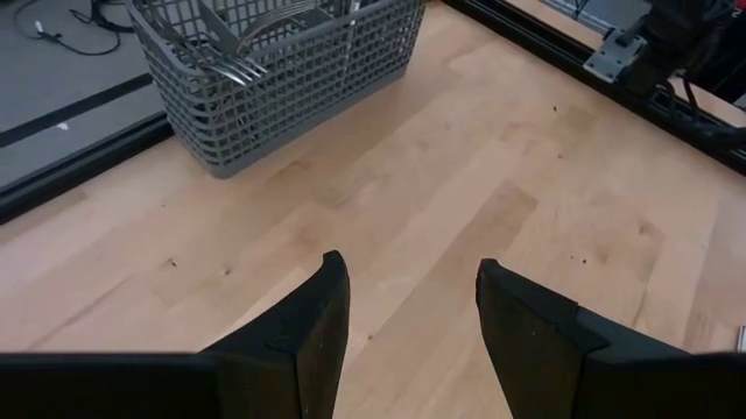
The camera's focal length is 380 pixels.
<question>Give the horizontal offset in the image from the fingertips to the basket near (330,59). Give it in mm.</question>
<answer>It's 58 mm to the left.</answer>
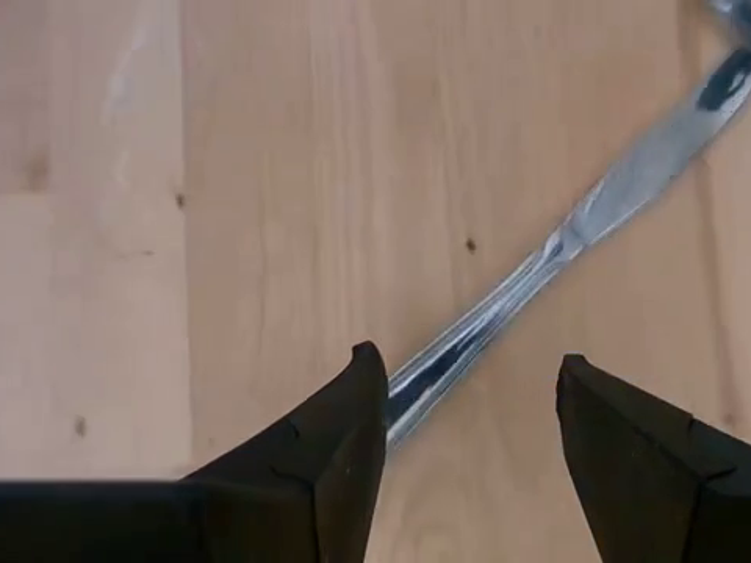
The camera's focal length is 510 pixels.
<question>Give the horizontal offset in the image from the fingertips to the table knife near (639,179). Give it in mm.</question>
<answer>It's 65 mm to the right.</answer>
